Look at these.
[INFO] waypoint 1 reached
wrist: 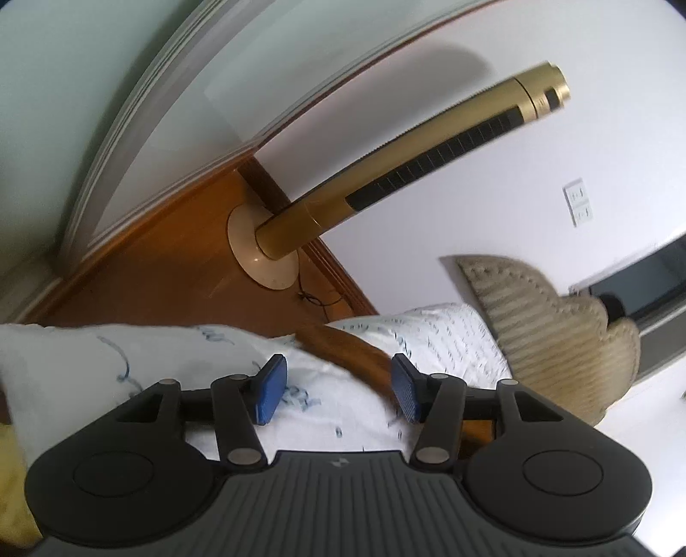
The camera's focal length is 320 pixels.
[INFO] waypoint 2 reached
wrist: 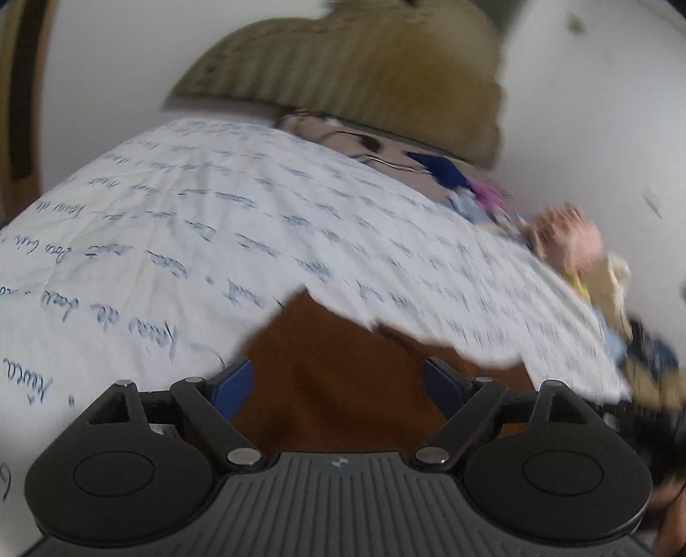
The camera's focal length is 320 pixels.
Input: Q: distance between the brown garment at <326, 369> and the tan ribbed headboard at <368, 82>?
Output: 1168mm
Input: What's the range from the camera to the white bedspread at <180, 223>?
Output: 279mm
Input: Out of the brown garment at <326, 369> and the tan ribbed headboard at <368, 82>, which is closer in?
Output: the brown garment
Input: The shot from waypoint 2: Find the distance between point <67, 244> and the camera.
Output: 214mm
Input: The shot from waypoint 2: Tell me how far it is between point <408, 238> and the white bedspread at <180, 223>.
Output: 336mm
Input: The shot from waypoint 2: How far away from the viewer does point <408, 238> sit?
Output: 491mm
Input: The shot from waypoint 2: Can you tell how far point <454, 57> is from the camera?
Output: 1119mm
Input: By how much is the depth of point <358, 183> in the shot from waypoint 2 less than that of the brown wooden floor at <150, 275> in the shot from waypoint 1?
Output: 128mm
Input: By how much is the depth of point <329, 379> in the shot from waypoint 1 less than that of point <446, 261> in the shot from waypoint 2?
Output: 335mm
